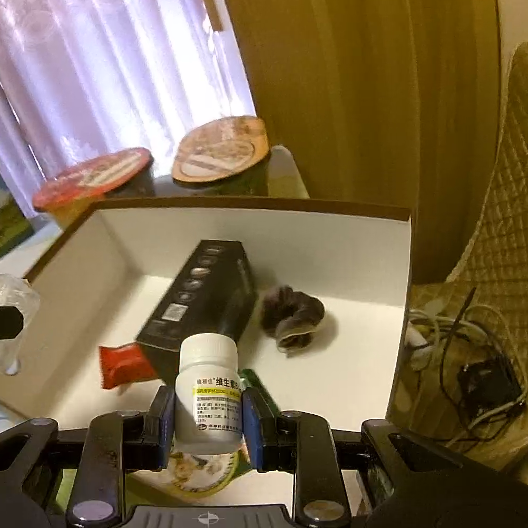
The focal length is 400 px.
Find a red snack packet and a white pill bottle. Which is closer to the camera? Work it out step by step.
Red snack packet: at (124, 365), depth ≈ 36.7 cm
White pill bottle: at (208, 390), depth ≈ 12.7 cm
Comparison: 12.7 < 36.7
Closer: white pill bottle
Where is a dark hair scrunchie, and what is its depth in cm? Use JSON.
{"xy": [290, 318], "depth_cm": 32.9}
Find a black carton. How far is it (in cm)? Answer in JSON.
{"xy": [203, 296], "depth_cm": 31.7}
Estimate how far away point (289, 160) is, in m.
0.577
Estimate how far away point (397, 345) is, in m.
0.317
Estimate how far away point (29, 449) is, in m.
0.075
